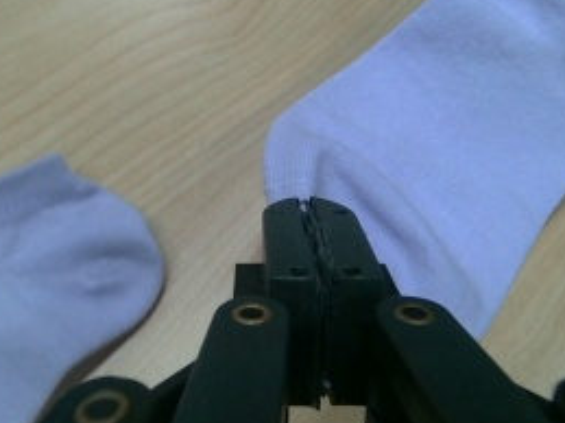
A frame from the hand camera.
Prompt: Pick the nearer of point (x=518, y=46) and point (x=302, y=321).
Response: Point (x=302, y=321)

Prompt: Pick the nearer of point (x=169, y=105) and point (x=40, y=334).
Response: Point (x=40, y=334)

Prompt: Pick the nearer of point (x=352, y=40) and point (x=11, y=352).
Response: Point (x=11, y=352)

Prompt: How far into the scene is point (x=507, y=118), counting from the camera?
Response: 16.7 cm

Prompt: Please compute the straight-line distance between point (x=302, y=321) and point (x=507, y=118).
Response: 12.6 cm

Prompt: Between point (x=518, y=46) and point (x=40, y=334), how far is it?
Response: 18.5 cm

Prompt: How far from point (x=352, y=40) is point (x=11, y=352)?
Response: 18.6 cm

